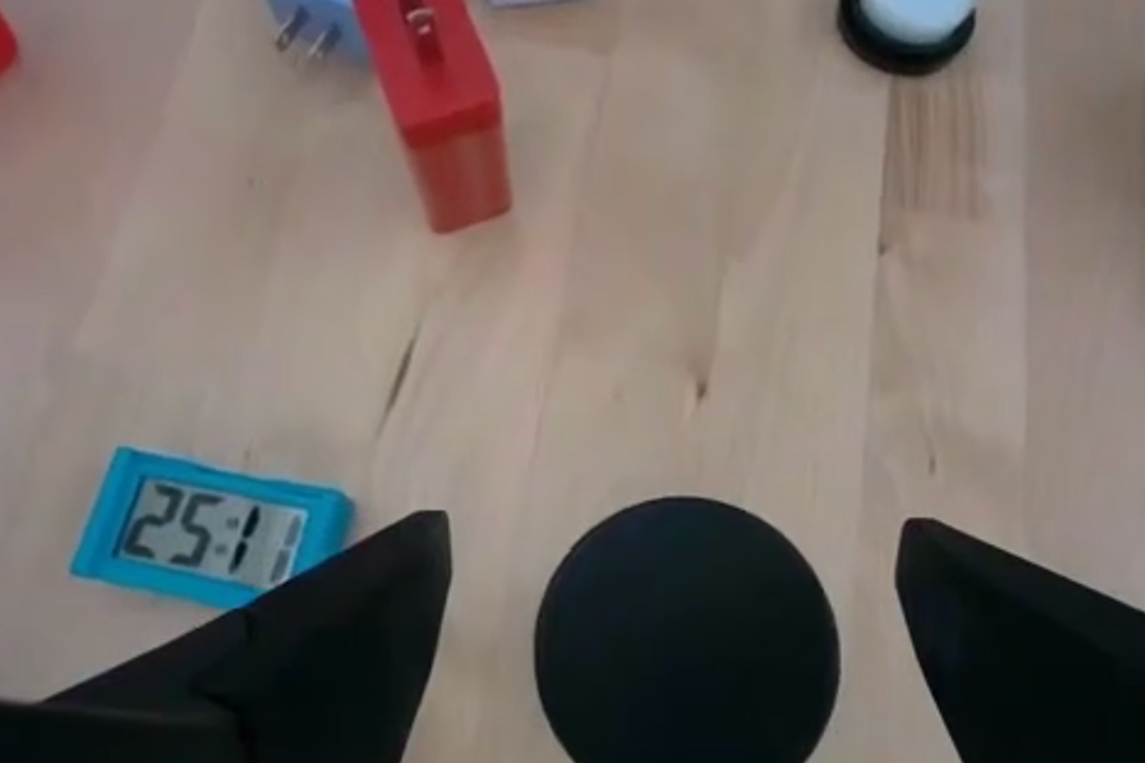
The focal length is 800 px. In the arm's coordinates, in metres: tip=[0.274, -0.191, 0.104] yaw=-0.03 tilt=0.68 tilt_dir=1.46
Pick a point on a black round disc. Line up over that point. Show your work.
Black round disc: pixel (690, 656)
Spot straight below the gripper: (660, 558)
Offset right in the image ~ 0.004 m
Offset up in the image ~ -0.014 m
Image right, in the arm's axes = (cos(yaw), sin(yaw)) = (cos(-0.03), sin(-0.03)) = (1.000, -0.030)
Image up, in the arm's axes = (-sin(yaw), cos(yaw)) = (0.030, 1.000)
Move = offset right * image right + offset up * image up = 0.004 * (1.000, -0.030) + (-0.014) * (0.030, 1.000) = (0.004, -0.014) m
New position = tip + move = (0.274, -0.191) + (0.004, -0.014) = (0.278, -0.205) m
Length of the move = sqrt(0.004**2 + (-0.014)**2) = 0.015 m
Lined up to begin with (within 0.02 m)? 0.015 < 0.02, so yes
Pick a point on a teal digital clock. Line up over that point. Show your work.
Teal digital clock: pixel (207, 526)
Spot straight below the gripper: (660, 558)
Offset right in the image ~ -0.106 m
Offset up in the image ~ 0.021 m
Image right, in the arm's axes = (cos(yaw), sin(yaw)) = (cos(-0.03), sin(-0.03)) = (1.000, -0.030)
Image up, in the arm's axes = (-sin(yaw), cos(yaw)) = (0.030, 1.000)
Move = offset right * image right + offset up * image up = -0.106 * (1.000, -0.030) + 0.021 * (0.030, 1.000) = (-0.105, 0.024) m
New position = tip + move = (0.274, -0.191) + (-0.105, 0.024) = (0.169, -0.167) m
Length of the move = sqrt((-0.105)**2 + 0.024**2) = 0.108 m
Lined up to begin with (within 0.02 m)? 0.108 >= 0.02, so no
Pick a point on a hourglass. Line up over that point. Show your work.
Hourglass: pixel (910, 6)
Spot straight below the gripper: (660, 558)
Offset right in the image ~ 0.098 m
Offset up in the image ~ 0.190 m
Image right, in the arm's axes = (cos(yaw), sin(yaw)) = (cos(-0.03), sin(-0.03)) = (1.000, -0.030)
Image up, in the arm's axes = (-sin(yaw), cos(yaw)) = (0.030, 1.000)
Move = offset right * image right + offset up * image up = 0.098 * (1.000, -0.030) + 0.190 * (0.030, 1.000) = (0.104, 0.187) m
New position = tip + move = (0.274, -0.191) + (0.104, 0.187) = (0.378, -0.004) m
Length of the move = sqrt(0.104**2 + 0.187**2) = 0.214 m
Lined up to begin with (within 0.02 m)? 0.214 >= 0.02, so no
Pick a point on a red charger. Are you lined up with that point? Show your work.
Red charger: pixel (437, 96)
Spot straight below the gripper: (660, 558)
Offset right in the image ~ -0.046 m
Offset up in the image ~ 0.120 m
Image right, in the arm's axes = (cos(yaw), sin(yaw)) = (cos(-0.03), sin(-0.03)) = (1.000, -0.030)
Image up, in the arm's axes = (-sin(yaw), cos(yaw)) = (0.030, 1.000)
Move = offset right * image right + offset up * image up = -0.046 * (1.000, -0.030) + 0.120 * (0.030, 1.000) = (-0.042, 0.121) m
New position = tip + move = (0.274, -0.191) + (-0.042, 0.121) = (0.232, -0.070) m
Length of the move = sqrt((-0.042)**2 + 0.121**2) = 0.128 m
Lined up (within 0.02 m)? 0.128 >= 0.02, so no
